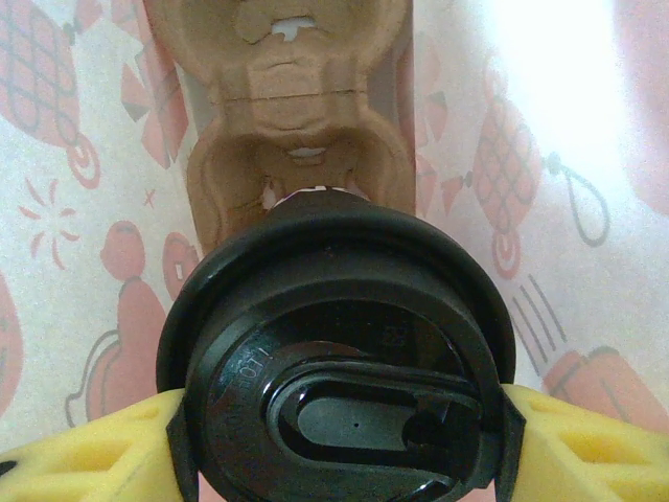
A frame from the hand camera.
### Can you tell how far the surface at (284, 383) is from the camera?
~8.0 cm

### I'd like the distance from the camera to the surface at (209, 347).
~7.8 cm

### Give me the range from the camera to the surface at (93, 448).
~7.0 cm

### I'd like to know the distance between the surface at (93, 448) and the surface at (423, 452).
~6.4 cm

### Estimate the camera's range to the surface at (248, 418).
~8.3 cm

### Depth reading at the surface at (204, 306)?
~9.0 cm

